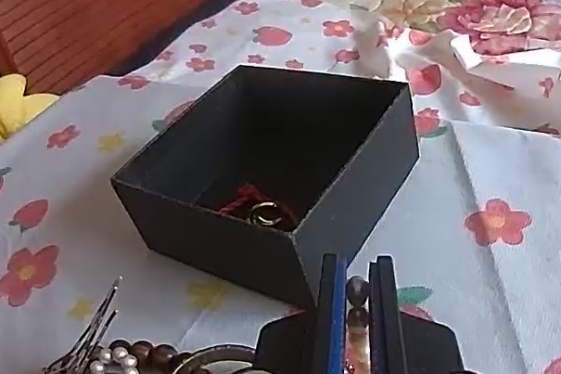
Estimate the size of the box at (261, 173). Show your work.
Real size ~ 13.8 cm
Endpoints: (200, 268), (327, 73)
Size in pixels = sqrt((327 - 200)**2 + (268 - 73)**2) = 233 px
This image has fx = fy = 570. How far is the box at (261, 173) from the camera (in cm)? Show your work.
Depth = focal length * real size / size in pixels = 570 * 13.8 / 233 = 33.8 cm
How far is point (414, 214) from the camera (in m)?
0.318
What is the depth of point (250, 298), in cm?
28.7
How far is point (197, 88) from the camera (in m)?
0.492
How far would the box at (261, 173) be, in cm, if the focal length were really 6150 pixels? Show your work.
Depth = focal length * real size / size in pixels = 6150 * 13.8 / 233 = 364.2 cm
